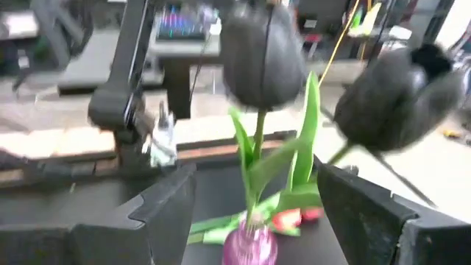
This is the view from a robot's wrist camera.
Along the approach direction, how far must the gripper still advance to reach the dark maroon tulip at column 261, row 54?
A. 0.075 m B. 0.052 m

B

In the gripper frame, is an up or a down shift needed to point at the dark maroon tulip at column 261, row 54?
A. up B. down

A

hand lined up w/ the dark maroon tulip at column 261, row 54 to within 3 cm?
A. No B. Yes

A

